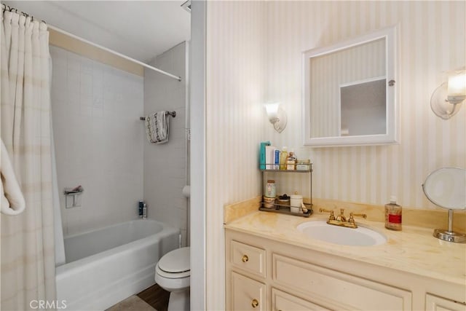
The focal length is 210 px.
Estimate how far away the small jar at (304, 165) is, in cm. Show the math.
Edge pixels: (296, 164), (311, 164)
Actual size ≈ 10.4 cm
Size in pixels = 311 - 296 = 15 px
Depth = focal length × actual size / size in pixels = 210 × 10.4 / 15 = 145.6 cm
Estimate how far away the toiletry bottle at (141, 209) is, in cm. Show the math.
Edge pixels: (141, 200), (140, 217)
Actual size ≈ 20.9 cm
Size in pixels = √((141 - 140)² + (217 - 200)²) = 17 px
Depth = focal length × actual size / size in pixels = 210 × 20.9 / 17 = 258.2 cm
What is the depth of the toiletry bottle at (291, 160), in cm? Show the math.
Edge pixels: (292, 151), (290, 170)
Actual size ≈ 12.9 cm
Size in pixels = √((292 - 290)² + (170 - 151)²) = 19 px
Depth = focal length × actual size / size in pixels = 210 × 12.9 / 19 = 142.6 cm
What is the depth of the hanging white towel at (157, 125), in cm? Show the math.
Edge pixels: (157, 111), (157, 144)
Actual size ≈ 36.7 cm
Size in pixels = 144 - 111 = 33 px
Depth = focal length × actual size / size in pixels = 210 × 36.7 / 33 = 233.5 cm
